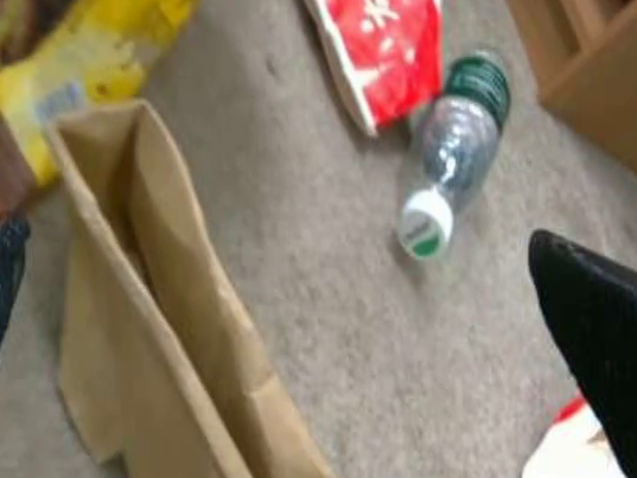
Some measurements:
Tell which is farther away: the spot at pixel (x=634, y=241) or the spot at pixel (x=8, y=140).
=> The spot at pixel (x=634, y=241).
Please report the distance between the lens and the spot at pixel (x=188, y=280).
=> ~24.3 centimetres.
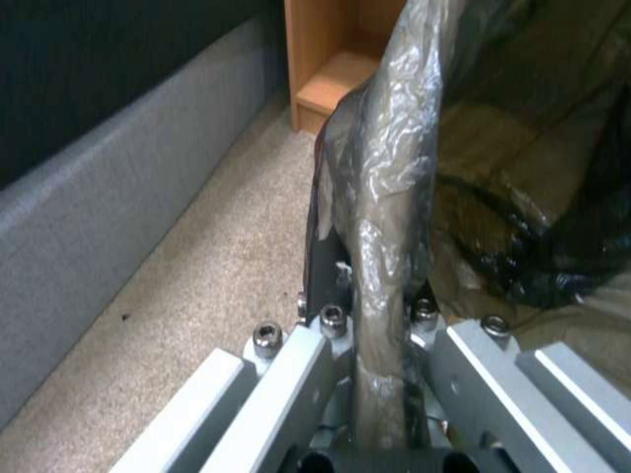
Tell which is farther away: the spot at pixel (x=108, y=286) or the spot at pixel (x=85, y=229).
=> The spot at pixel (x=108, y=286).
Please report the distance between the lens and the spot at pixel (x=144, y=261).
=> ~52.5 centimetres.
